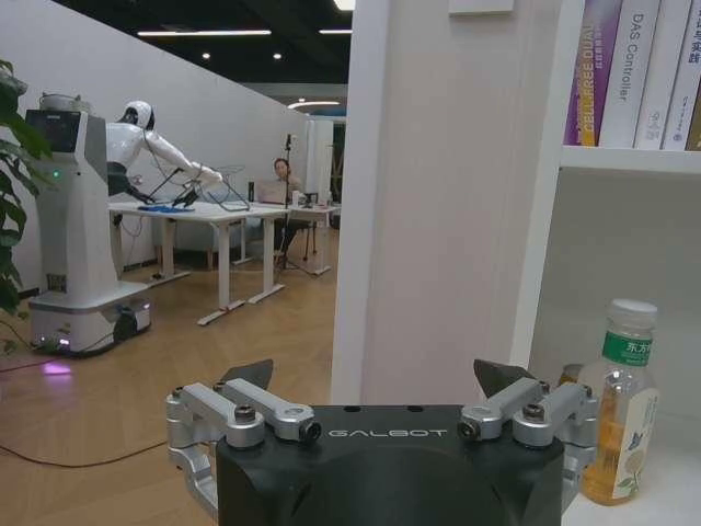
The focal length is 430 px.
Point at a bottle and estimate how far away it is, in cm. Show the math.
Location: (619, 378)
Edges: (616, 299), (621, 503)
Size in the image = √((621 − 616)² + (503 − 299)²) = 204 px
Physical size ≈ 20.5 cm
Depth = focal length × physical size / size in the image = 430 × 20.5 / 204 = 43.2 cm
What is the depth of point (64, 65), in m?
3.304
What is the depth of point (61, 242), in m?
2.198
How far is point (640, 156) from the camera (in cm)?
36.8
